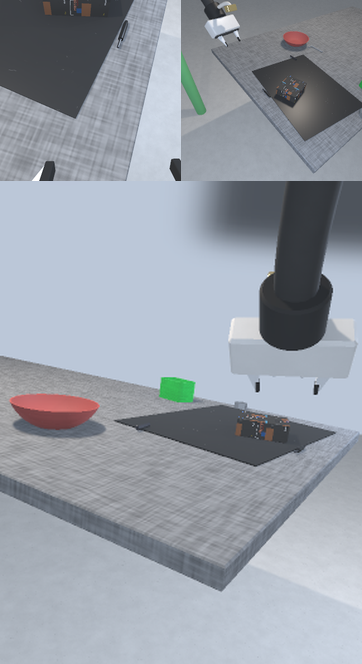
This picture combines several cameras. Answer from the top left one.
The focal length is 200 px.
range to the plug at [122, 33] - 33.7 cm
depth to the spot at pixel [130, 82] - 30.6 cm
camera depth of the spot at pixel [105, 173] - 24.4 cm
more distant of the spot at pixel [114, 117] / the spot at pixel [143, 16] - the spot at pixel [143, 16]
the spot at pixel [35, 60] camera distance - 30.8 cm
depth reading for the spot at pixel [73, 9] - 34.1 cm
viewer distance to the spot at pixel [118, 35] - 34.5 cm
